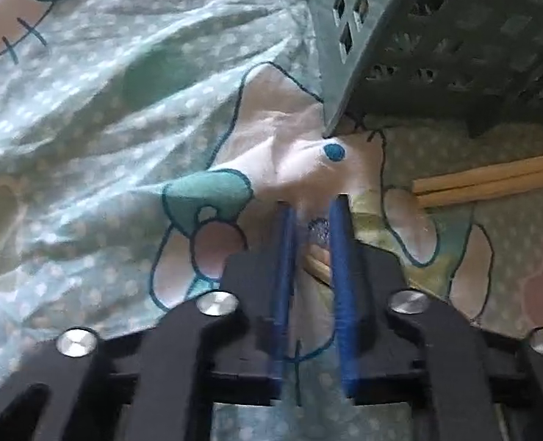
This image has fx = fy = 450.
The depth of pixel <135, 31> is 131 mm.
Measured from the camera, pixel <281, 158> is 129 mm away.
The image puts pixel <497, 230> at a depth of 139 mm.
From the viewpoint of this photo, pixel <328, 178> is 131 mm away.
